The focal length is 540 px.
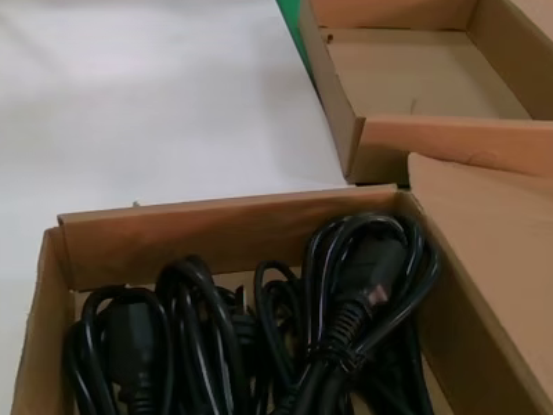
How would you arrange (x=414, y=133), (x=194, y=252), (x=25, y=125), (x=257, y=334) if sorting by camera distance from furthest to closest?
(x=25, y=125)
(x=414, y=133)
(x=194, y=252)
(x=257, y=334)

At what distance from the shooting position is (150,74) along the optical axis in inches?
18.05

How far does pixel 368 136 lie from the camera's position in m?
0.347

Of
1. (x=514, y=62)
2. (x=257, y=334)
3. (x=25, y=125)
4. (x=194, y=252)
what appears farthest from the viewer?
(x=514, y=62)

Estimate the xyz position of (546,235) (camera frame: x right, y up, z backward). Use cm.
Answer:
(15.3, -1.6, -31.8)

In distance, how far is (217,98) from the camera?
17.27 inches

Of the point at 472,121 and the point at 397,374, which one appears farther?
the point at 472,121

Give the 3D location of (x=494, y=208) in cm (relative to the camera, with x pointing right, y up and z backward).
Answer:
(12.4, -0.1, -31.8)

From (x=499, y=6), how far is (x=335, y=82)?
21.8 cm

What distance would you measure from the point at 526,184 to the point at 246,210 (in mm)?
204

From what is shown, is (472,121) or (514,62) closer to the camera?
(472,121)

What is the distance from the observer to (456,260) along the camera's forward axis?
25.9cm

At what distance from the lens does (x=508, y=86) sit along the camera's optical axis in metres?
0.496

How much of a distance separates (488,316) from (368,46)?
0.350 m

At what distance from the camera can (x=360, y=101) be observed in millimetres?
456

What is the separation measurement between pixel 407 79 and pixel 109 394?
0.381 m

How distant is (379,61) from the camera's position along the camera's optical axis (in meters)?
0.510

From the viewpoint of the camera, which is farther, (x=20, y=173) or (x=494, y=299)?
(x=20, y=173)

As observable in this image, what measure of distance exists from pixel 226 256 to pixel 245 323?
4.8 centimetres

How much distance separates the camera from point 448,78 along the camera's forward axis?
1.636ft

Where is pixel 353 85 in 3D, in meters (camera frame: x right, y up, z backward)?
(0.065, 0.105, -0.474)

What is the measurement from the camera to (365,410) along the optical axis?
24.5 centimetres

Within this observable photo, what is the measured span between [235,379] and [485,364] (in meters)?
0.110
